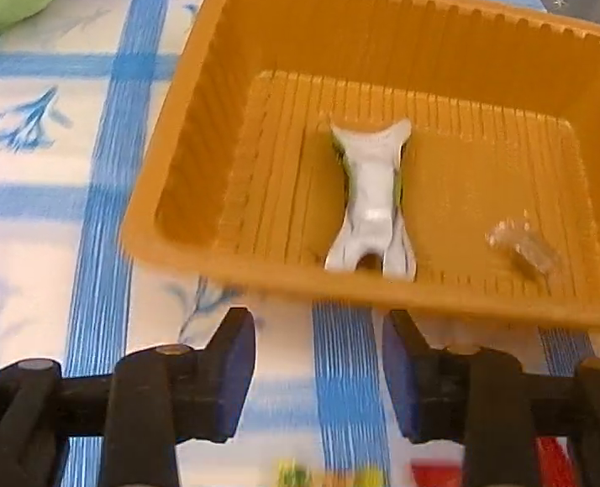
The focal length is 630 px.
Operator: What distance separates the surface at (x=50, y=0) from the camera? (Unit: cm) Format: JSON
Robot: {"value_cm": 40.0}
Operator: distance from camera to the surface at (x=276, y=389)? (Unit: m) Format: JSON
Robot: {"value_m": 0.280}
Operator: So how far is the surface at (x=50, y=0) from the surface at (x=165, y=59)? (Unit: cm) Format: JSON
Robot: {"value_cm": 10.4}
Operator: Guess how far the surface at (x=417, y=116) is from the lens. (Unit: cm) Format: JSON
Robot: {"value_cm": 38.3}
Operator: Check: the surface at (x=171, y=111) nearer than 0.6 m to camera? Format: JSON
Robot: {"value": true}
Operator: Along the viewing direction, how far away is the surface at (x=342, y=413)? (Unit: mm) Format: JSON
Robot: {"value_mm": 276}
